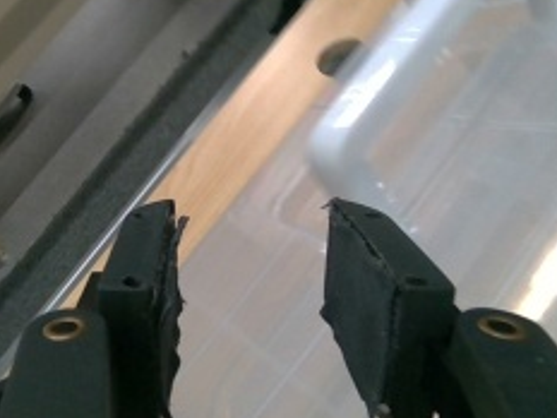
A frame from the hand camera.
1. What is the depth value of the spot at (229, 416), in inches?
about 14.9 in
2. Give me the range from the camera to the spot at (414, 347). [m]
about 0.081 m
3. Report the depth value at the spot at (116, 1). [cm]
about 190.3 cm
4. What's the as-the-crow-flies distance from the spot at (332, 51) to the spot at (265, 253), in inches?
about 8.8 in
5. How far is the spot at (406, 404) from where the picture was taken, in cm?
about 8.3 cm
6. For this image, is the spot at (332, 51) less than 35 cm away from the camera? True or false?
false
